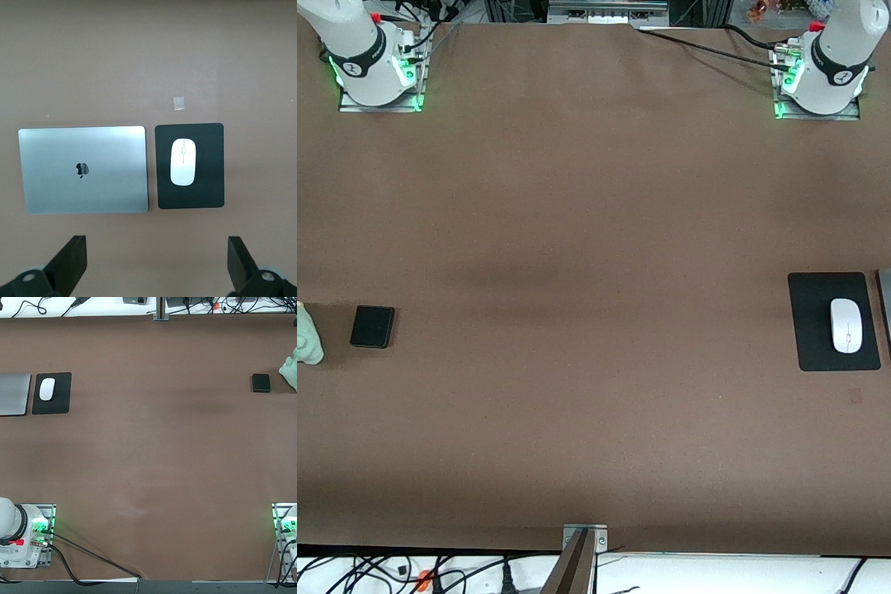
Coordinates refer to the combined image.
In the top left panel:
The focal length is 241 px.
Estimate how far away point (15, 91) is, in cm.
56.6
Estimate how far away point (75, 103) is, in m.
0.567
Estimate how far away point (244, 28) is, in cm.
54.1
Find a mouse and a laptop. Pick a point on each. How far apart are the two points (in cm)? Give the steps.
Mouse: pixel (183, 163), depth ≈ 58.0 cm
Laptop: pixel (84, 170), depth ≈ 57.6 cm
Offset in the image plane ≈ 23.9 cm
Depth offset = 58.0 − 57.6 = 0.4 cm
Distance = √(offset in the image plane² + depth offset²) = √(23.9² + 0.4²) = 23.9 cm
